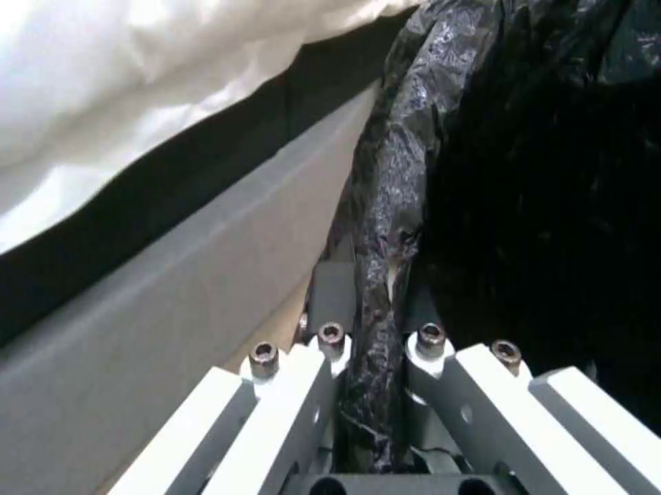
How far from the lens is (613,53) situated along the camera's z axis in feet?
0.485

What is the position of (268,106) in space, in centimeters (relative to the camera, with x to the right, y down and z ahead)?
(-8.4, -14.0, 44.3)

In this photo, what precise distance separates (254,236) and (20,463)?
0.889 ft

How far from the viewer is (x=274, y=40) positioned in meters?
0.354

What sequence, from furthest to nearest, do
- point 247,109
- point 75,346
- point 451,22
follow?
point 247,109 → point 75,346 → point 451,22

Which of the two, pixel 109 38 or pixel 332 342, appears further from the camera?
pixel 109 38

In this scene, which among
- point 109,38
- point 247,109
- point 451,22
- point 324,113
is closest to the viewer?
point 451,22

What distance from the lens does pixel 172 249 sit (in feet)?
1.143

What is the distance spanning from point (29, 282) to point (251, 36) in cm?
23.4

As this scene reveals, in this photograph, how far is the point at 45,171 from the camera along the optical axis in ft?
0.622

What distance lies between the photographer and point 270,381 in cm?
9.1

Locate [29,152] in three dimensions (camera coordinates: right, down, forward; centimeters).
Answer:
(-16.0, -3.8, 17.7)

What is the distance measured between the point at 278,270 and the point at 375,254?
0.435 m

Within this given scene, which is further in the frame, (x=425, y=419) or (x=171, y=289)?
(x=171, y=289)

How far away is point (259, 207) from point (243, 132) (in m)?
0.074

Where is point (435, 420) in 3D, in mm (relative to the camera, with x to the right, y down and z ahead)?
(29, 36, 94)

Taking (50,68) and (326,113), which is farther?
(326,113)

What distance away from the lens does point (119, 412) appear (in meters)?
0.343

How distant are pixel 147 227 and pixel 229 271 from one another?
115mm

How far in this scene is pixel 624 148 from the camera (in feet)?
0.538

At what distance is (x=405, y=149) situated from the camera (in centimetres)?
11.1

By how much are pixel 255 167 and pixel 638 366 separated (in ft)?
1.338

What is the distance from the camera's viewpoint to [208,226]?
1.250ft
